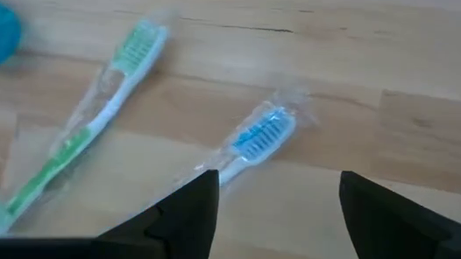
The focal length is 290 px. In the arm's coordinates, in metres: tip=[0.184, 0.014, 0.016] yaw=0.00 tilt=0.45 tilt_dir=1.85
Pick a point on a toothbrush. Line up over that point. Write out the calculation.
Toothbrush: pixel (257, 143)
Where the gripper would land: (282, 176)
Error right in the picture ≈ -0.012 m
Error up in the picture ≈ 0.016 m
Picture right, in the arm's axes = (cos(yaw), sin(yaw)) = (cos(0.00), sin(0.00)) = (1.000, 0.000)
Picture up, in the arm's axes = (-sin(yaw), cos(yaw)) = (0.000, 1.000)
Move = error right × picture right + error up × picture up = -0.012 × (1.000, 0.000) + 0.016 × (0.000, 1.000) = (-0.012, 0.016) m
Goal = tip + move = (0.184, 0.014) + (-0.012, 0.016) = (0.172, 0.030) m
Distance to move = √((-0.012)² + 0.016²) = 0.02000 m
Lined up before the move (within 0.02 m)? 0.02000 ≥ 0.02, so no
